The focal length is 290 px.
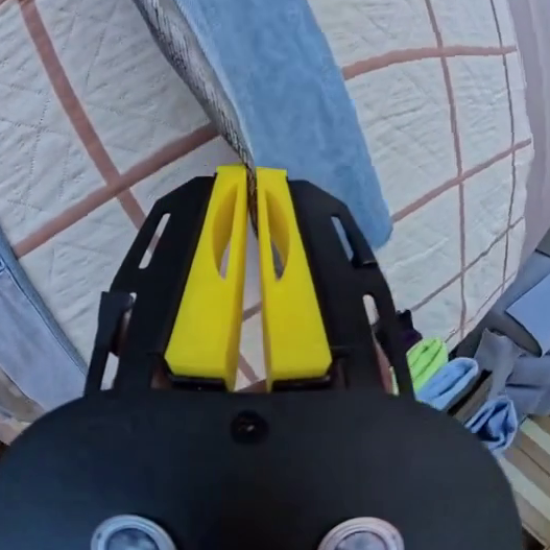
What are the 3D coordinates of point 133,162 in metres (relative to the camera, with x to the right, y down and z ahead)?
(-0.132, -0.099, 0.234)

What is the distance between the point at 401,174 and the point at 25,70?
452 millimetres

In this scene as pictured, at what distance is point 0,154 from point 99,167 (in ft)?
0.338

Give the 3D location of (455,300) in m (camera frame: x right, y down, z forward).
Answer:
(0.402, 0.071, 0.593)

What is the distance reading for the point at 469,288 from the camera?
23.80 inches

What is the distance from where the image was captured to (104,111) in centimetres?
20.1

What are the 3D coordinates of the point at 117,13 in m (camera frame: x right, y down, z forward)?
(-0.136, -0.217, 0.158)

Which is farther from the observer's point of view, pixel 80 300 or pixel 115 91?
pixel 80 300

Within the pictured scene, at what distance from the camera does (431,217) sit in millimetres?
433

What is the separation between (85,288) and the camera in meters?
0.276

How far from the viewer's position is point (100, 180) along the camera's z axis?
0.757ft

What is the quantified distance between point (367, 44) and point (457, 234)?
14.99 inches

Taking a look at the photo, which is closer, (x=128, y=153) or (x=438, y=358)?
(x=128, y=153)

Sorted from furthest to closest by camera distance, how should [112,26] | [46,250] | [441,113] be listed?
[441,113] > [46,250] > [112,26]

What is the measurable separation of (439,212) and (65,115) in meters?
0.527

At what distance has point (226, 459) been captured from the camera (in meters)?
0.048

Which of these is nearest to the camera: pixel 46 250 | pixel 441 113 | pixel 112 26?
pixel 112 26

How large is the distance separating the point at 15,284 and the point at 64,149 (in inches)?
6.29

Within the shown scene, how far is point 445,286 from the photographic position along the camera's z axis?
0.543m

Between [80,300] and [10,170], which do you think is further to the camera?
[80,300]

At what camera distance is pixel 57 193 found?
0.219 metres

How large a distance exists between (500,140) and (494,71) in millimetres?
139

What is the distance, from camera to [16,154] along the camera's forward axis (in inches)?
7.26
